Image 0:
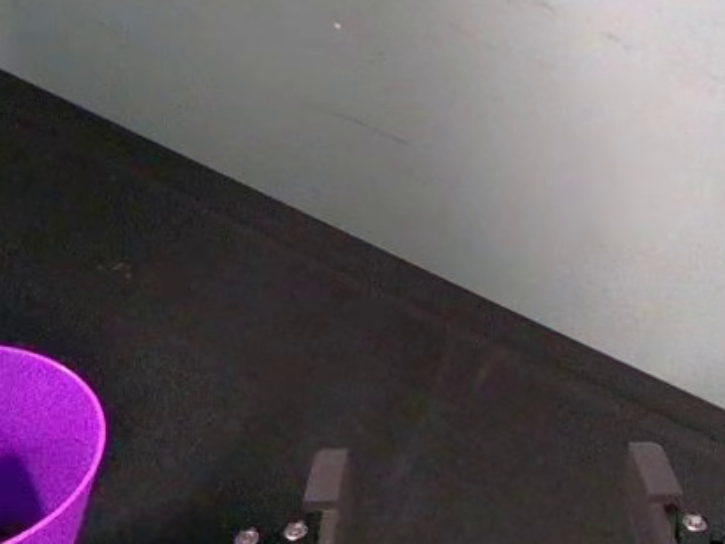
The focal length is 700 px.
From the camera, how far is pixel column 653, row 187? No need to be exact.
It's roughly 63 cm from the lens.
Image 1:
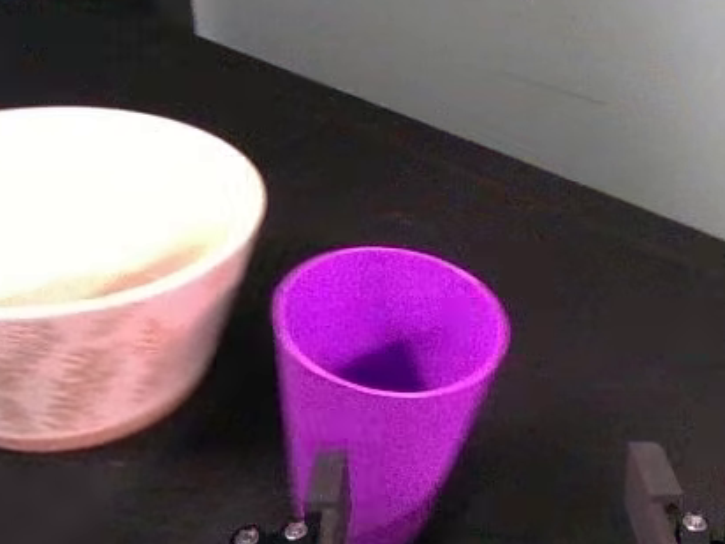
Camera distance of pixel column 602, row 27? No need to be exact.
Roughly 67 cm.
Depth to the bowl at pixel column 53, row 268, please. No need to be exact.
Its depth is about 31 cm.
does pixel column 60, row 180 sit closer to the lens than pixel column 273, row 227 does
yep
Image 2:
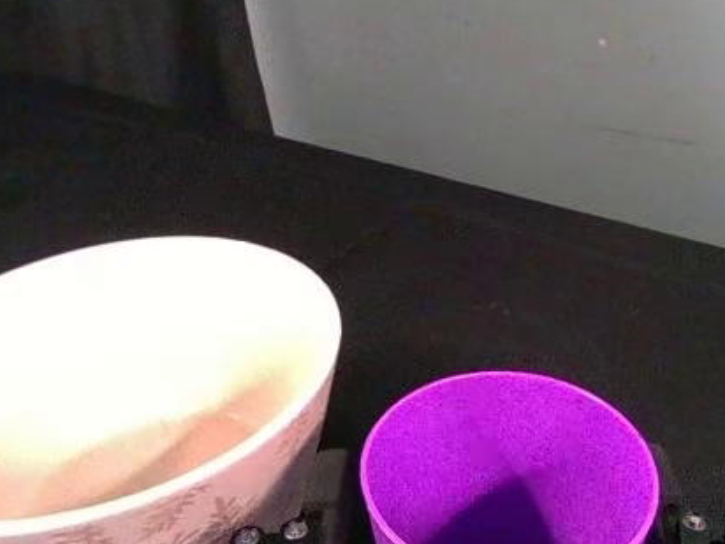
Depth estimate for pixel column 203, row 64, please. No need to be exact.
It's about 86 cm away.
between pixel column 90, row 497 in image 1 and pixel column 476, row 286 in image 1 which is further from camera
It would be pixel column 90, row 497 in image 1.
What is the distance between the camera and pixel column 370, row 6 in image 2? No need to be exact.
Its depth is about 81 cm.
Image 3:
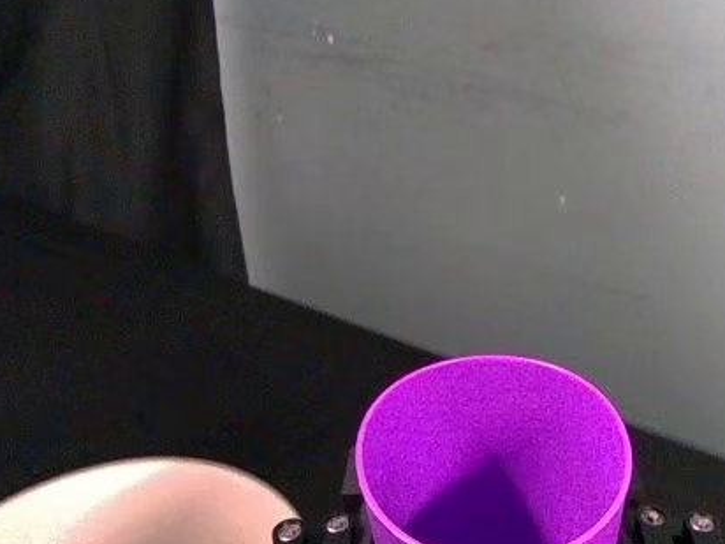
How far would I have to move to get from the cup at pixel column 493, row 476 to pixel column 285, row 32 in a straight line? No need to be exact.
About 80 cm, straight-line.
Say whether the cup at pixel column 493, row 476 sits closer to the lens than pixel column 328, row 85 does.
yep
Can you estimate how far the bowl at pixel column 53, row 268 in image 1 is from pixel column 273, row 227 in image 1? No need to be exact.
Roughly 11 cm.
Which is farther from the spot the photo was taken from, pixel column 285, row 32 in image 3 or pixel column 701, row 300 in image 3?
I'd go with pixel column 285, row 32 in image 3.
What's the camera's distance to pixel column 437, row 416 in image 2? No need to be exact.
Its depth is about 16 cm.
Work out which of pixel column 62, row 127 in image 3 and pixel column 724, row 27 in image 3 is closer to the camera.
Closer: pixel column 724, row 27 in image 3
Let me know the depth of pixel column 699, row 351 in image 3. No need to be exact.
The depth is 69 cm.
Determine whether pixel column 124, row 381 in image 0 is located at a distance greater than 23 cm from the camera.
yep
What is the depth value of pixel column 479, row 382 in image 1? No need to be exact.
That's 18 cm.
